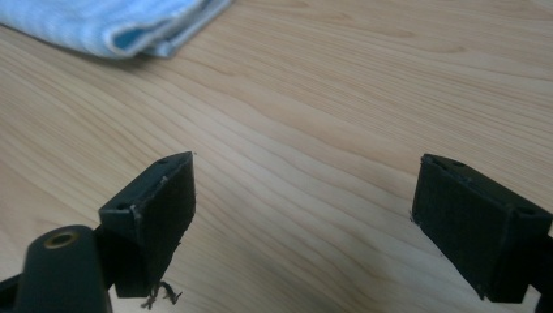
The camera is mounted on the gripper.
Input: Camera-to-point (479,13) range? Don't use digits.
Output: two hundred eight millimetres
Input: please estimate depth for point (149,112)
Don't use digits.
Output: one hundred seventy-one millimetres
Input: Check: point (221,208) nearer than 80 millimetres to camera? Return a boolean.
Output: false
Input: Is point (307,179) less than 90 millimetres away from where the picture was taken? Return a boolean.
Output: false
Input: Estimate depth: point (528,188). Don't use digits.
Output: one hundred thirty-two millimetres
